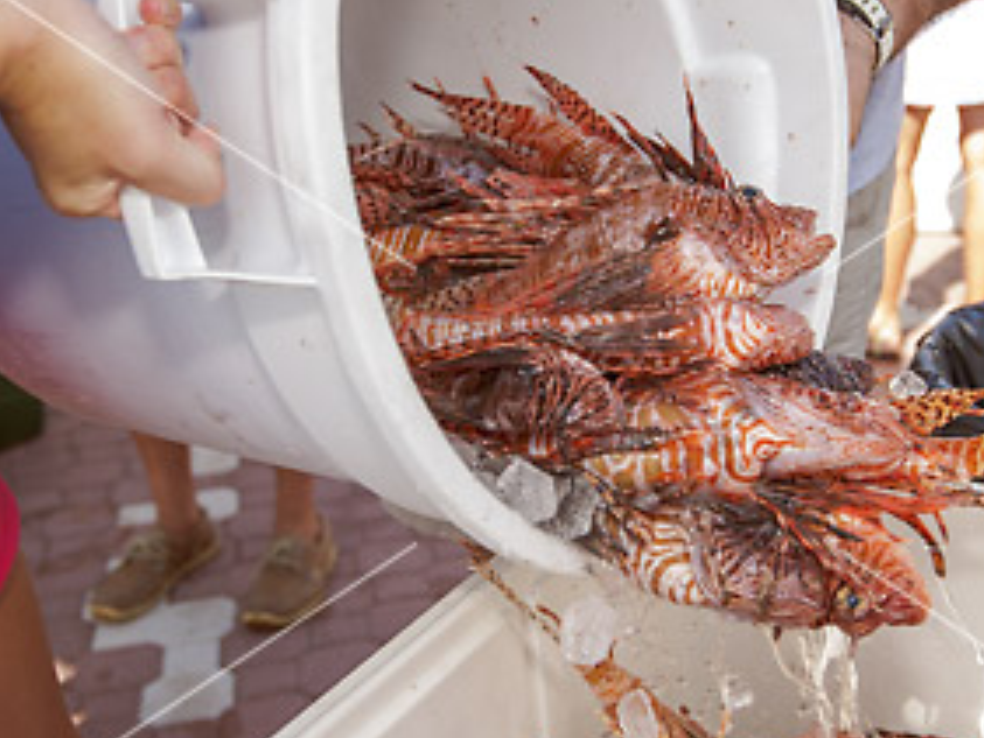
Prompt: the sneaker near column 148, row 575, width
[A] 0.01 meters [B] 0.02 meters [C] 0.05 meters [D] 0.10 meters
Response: [D] 0.10 meters

